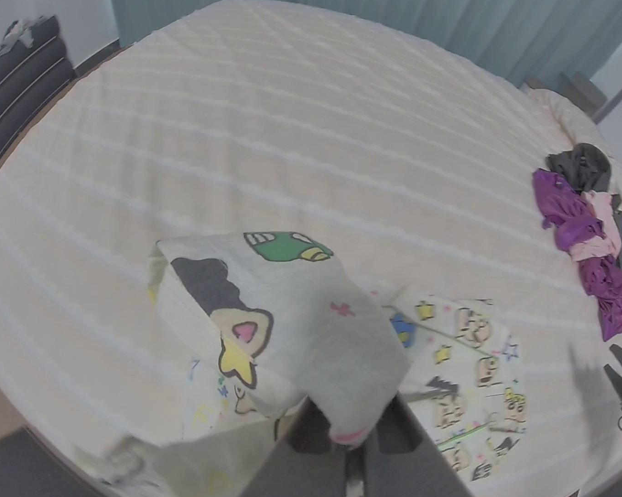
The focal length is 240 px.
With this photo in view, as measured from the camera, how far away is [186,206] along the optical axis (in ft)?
0.95

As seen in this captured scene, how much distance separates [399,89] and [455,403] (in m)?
0.61

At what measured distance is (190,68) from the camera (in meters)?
0.43

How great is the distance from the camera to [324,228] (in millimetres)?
293

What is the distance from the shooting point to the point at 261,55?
1.560 ft

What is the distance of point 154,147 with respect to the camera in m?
0.33

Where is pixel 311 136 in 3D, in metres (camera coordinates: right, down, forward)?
(-0.004, -0.180, 0.361)

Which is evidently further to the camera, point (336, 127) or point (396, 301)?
point (336, 127)

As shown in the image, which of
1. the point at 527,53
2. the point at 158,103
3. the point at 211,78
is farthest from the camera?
the point at 527,53

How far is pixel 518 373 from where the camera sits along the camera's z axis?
0.21 m

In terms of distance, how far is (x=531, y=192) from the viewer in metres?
0.38

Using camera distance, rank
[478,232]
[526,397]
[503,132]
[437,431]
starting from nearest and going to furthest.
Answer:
[437,431] → [526,397] → [478,232] → [503,132]

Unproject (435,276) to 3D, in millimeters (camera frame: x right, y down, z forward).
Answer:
(159, 37, 276)

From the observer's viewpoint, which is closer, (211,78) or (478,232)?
(478,232)

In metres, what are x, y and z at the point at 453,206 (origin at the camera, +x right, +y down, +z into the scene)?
(0.223, -0.067, 0.328)

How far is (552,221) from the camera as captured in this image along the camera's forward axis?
34.0cm

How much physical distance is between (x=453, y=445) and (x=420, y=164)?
395mm

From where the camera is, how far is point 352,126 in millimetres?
382

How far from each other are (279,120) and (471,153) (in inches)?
15.09

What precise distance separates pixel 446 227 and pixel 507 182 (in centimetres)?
24.2

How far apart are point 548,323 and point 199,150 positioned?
613 millimetres

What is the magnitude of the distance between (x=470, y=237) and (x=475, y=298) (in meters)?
0.10
